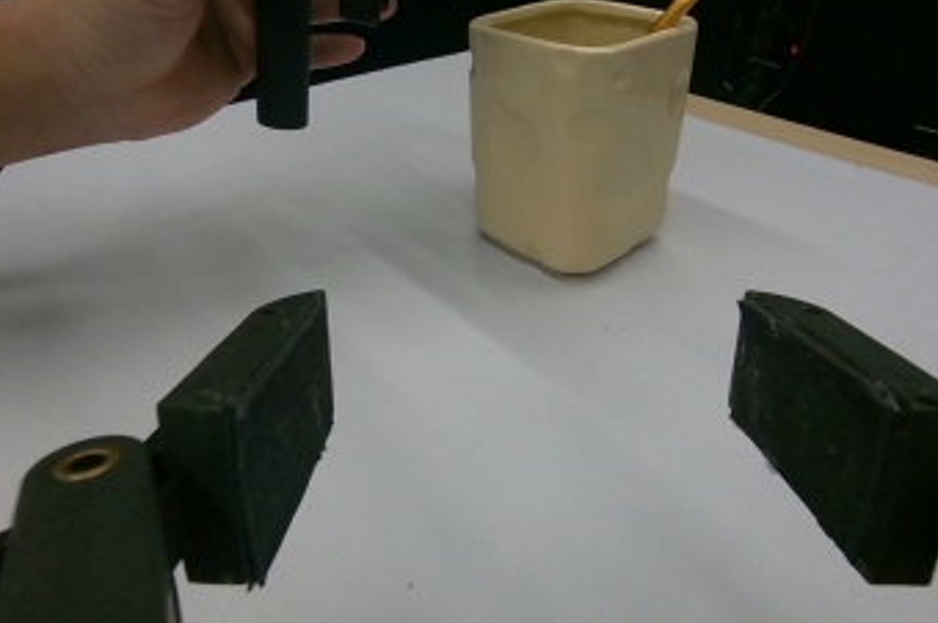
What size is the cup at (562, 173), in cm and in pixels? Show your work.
Physical size ≈ 13.6 cm
Opposite edges: (549, 267), (587, 0)
Size in the image = √((587 − 549)² + (267 − 0)²) = 270 px
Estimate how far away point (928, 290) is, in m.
0.276
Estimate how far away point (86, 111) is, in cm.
25.1
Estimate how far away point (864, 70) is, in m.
1.609
